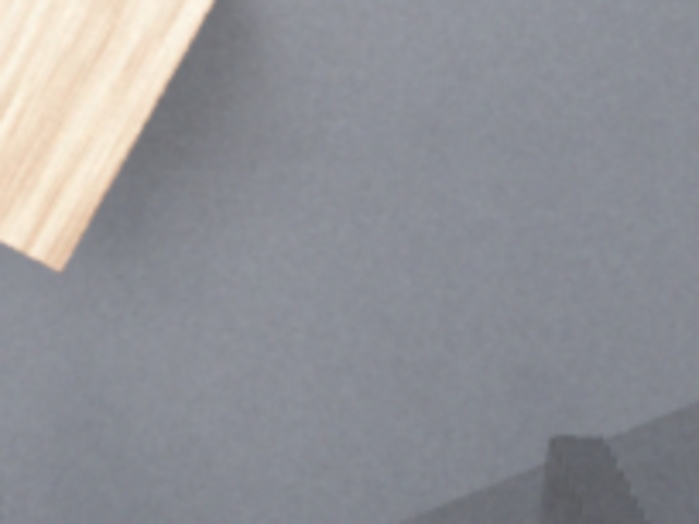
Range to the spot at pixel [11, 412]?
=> about 8.0 inches
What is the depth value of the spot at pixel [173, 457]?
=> about 8.2 inches
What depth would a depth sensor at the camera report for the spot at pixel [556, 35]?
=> about 7.2 inches
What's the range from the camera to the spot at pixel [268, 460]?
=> about 8.3 inches
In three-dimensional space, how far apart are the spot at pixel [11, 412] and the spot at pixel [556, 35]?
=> about 4.8 inches
